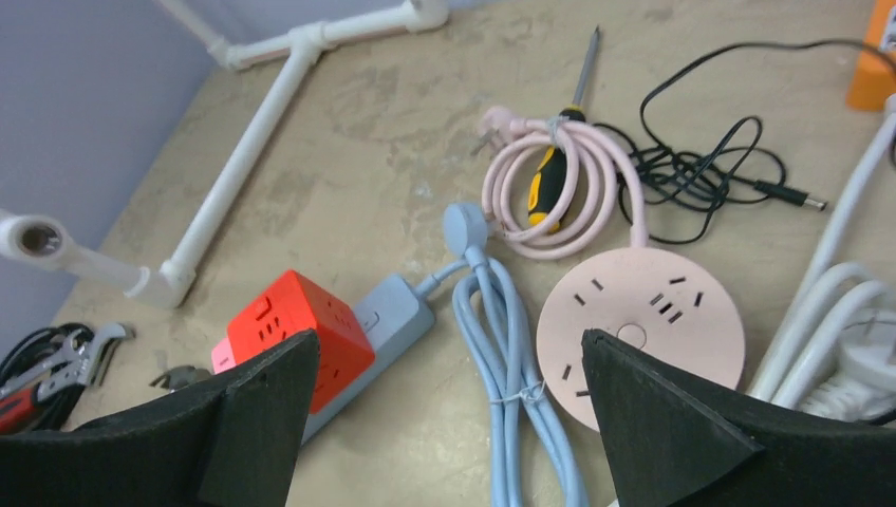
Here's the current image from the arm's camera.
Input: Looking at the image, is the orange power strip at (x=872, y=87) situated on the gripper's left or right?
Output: Right
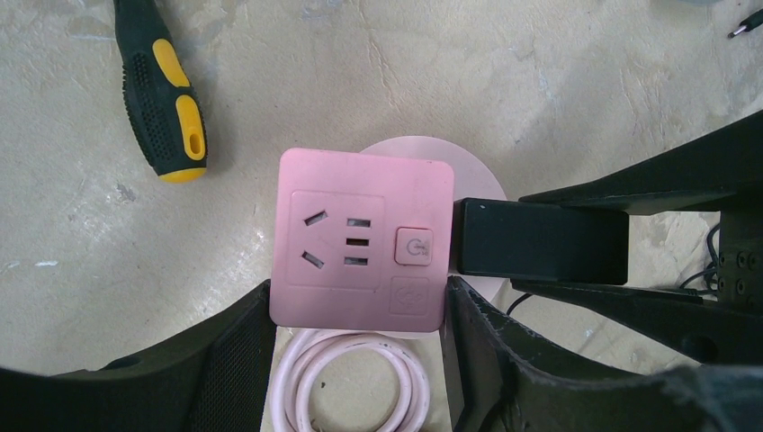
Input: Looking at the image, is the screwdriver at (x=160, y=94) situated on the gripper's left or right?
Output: Left
